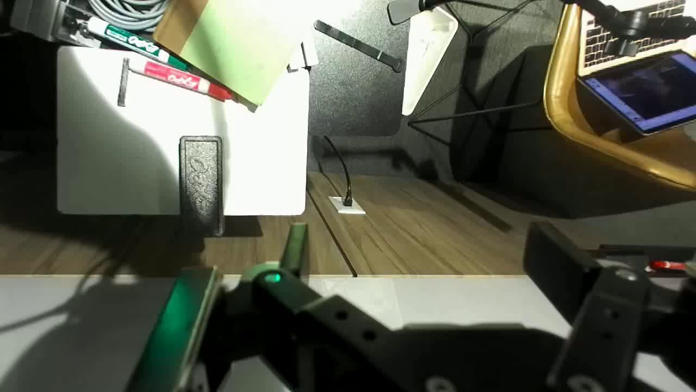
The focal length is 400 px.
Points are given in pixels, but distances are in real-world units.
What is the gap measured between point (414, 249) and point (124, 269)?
22.95 inches

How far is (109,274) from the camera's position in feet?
2.186

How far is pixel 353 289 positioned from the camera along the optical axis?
71.9 centimetres

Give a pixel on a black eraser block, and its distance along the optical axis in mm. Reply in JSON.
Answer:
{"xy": [201, 182], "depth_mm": 493}

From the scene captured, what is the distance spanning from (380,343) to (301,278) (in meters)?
0.054

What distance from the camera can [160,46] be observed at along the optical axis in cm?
46.8

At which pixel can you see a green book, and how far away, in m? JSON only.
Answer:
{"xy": [239, 48], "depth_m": 0.470}

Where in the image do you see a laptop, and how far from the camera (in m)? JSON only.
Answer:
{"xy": [647, 87], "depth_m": 0.781}

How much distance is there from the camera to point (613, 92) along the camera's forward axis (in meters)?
0.826

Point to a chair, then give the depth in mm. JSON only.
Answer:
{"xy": [554, 92], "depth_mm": 871}

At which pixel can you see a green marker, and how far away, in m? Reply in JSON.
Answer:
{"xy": [130, 41], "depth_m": 0.468}

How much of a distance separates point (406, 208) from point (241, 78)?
2.631ft

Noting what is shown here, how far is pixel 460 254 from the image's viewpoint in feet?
3.016

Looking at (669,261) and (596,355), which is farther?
(669,261)

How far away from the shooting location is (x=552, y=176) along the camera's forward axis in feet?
4.563

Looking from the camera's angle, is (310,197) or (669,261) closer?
(669,261)

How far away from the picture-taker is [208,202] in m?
0.490

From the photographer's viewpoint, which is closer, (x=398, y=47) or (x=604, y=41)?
(x=398, y=47)

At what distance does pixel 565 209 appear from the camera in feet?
4.357

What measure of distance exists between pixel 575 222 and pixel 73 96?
1.319 metres

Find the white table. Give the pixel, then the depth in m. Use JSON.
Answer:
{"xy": [267, 164], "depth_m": 0.524}

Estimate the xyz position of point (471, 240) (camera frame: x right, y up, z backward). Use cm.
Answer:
(31.4, -11.3, -101.0)

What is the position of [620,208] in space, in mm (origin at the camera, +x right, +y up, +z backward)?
(781, -35, -1140)
